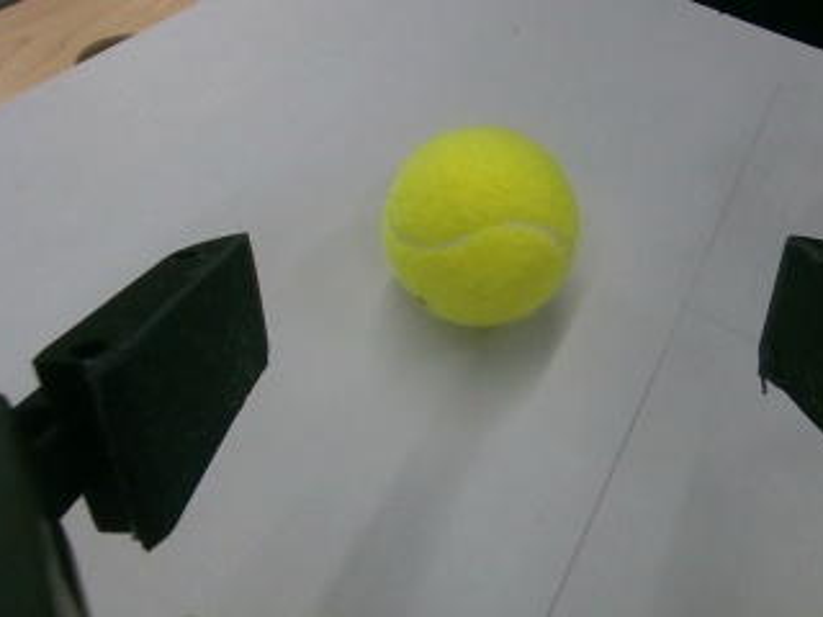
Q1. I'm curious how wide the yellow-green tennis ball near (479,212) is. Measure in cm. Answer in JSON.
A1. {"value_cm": 6.2}

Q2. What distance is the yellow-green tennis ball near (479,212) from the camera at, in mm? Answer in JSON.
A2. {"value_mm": 163}

